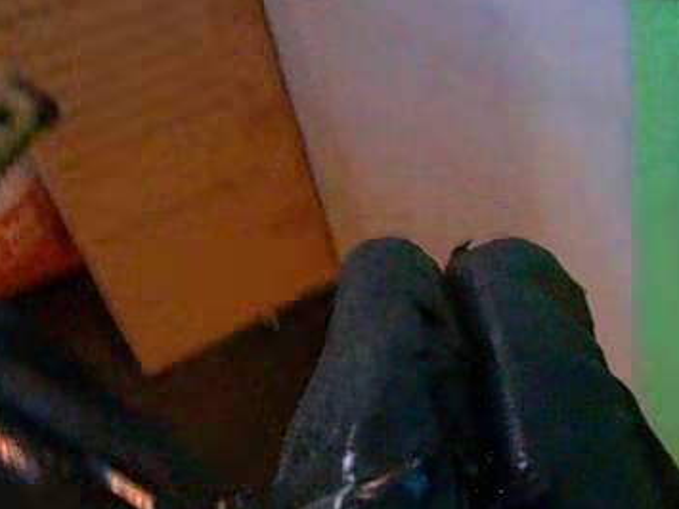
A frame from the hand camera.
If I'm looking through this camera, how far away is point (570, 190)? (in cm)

33.4 cm

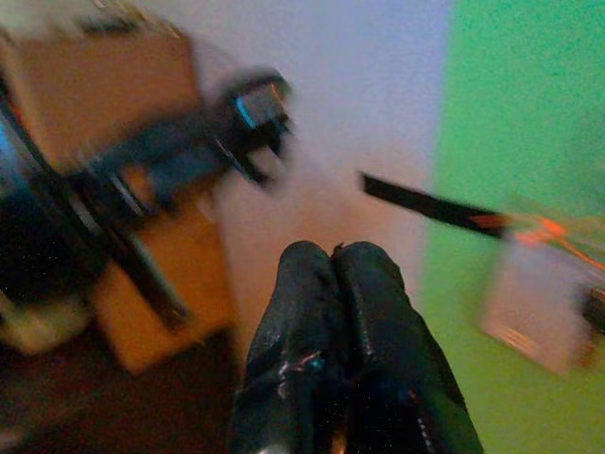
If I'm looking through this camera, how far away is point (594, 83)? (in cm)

19.2 cm

